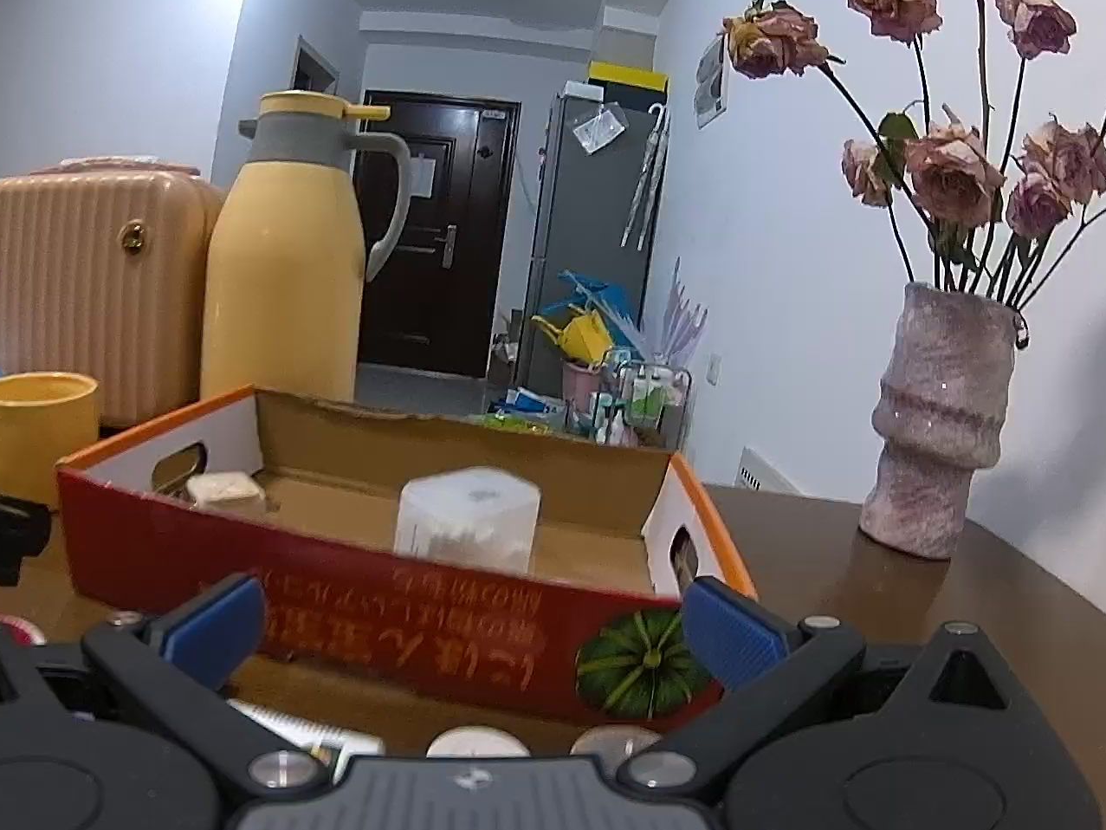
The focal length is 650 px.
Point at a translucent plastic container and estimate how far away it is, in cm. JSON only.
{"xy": [471, 516], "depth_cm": 26.7}
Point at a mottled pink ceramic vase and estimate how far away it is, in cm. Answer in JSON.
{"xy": [942, 407], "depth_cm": 44.8}
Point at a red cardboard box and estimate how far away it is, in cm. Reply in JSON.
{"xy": [582, 642], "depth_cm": 24.6}
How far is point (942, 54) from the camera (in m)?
0.689
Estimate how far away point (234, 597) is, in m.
0.111
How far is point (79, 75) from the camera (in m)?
2.368
